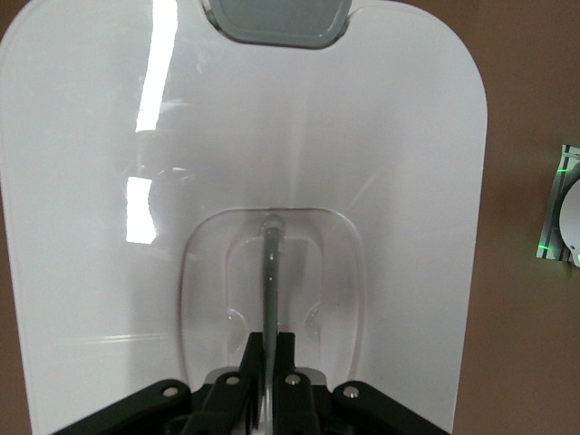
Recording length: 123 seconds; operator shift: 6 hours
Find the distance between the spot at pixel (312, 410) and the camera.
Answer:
9.8 centimeters
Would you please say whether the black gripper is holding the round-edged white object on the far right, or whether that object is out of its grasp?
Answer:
Out of its grasp
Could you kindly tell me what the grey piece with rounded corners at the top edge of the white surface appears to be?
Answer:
It appears to be a grey plastic clip or latch.
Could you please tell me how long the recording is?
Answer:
123 seconds
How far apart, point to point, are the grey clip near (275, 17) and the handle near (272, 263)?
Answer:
13.7 centimeters
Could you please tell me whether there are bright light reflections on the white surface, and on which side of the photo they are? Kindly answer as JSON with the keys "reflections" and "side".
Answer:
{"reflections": true, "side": "left"}
